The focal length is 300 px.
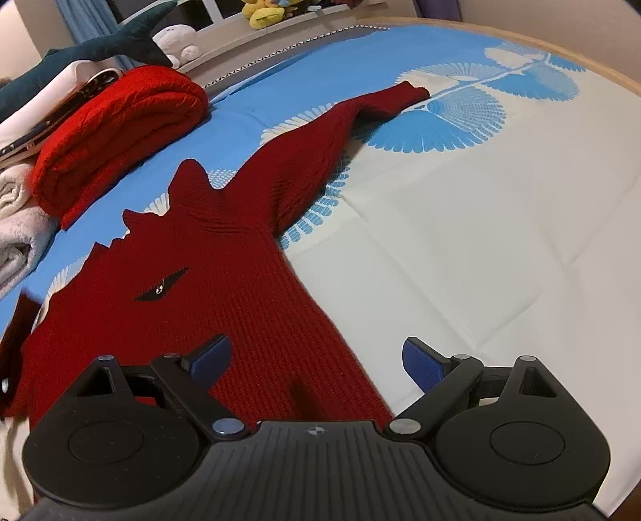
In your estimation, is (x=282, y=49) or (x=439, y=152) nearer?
(x=439, y=152)

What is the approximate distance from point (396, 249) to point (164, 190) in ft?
1.53

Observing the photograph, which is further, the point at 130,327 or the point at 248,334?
the point at 130,327

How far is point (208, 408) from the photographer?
64 mm

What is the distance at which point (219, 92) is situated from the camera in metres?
0.82

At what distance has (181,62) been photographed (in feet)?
2.94

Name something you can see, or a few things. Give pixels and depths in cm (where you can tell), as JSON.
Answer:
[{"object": "dark red knit sweater", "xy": [224, 280], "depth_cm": 27.9}, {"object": "plush shark", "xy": [100, 40]}, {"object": "folded bright red sweater", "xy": [116, 132], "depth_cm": 57.8}]

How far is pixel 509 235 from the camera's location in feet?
0.73

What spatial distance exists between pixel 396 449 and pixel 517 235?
0.24 m

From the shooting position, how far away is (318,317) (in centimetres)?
22.9

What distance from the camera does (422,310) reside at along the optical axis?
214 mm

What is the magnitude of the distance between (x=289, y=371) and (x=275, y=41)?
1279mm

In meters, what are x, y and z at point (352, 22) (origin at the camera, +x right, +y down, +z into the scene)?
(0.162, -1.122, 1.011)

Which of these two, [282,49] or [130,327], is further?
[282,49]

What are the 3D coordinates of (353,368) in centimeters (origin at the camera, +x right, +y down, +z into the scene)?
(2.5, 6.8, 19.8)

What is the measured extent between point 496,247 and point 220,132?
594 millimetres

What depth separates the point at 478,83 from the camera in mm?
408

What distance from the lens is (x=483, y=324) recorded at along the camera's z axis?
0.19m
